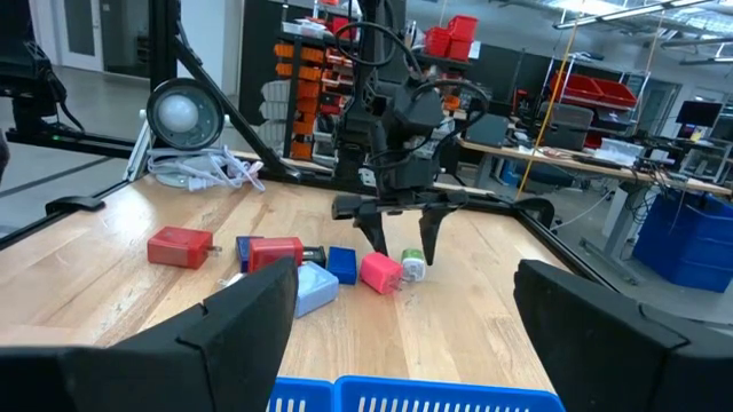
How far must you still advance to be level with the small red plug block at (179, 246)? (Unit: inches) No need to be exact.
Around 10 inches to go.
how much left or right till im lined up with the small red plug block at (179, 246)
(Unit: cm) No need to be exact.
22 centimeters to the left, roughly.
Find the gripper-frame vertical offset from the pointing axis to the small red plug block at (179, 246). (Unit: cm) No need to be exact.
Move 13 centimeters down.
